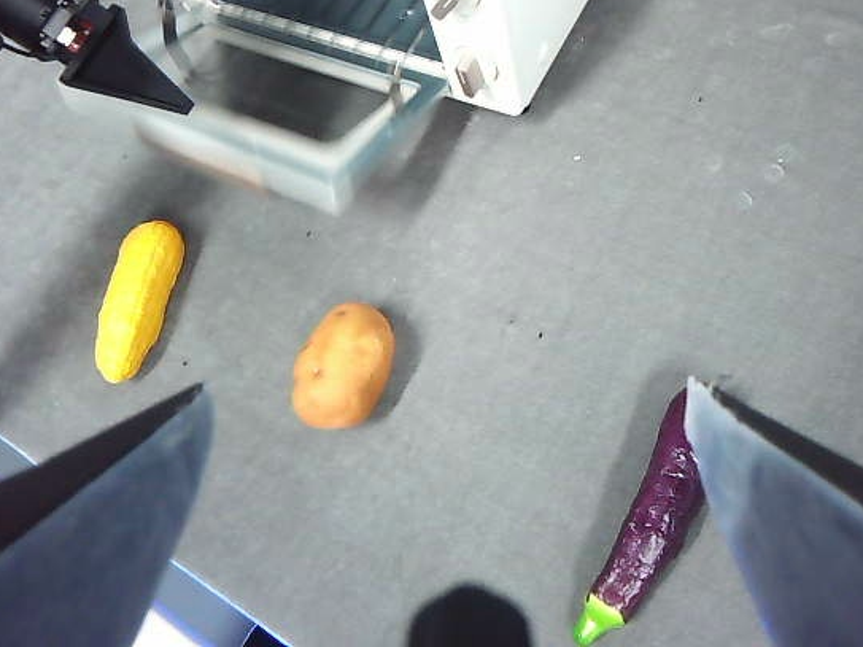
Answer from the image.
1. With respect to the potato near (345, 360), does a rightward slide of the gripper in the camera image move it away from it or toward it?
away from it
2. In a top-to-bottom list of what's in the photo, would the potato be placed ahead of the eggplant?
yes
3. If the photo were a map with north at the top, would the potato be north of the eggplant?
yes
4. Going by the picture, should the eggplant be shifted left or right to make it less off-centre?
left
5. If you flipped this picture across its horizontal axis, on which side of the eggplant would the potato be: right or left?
left
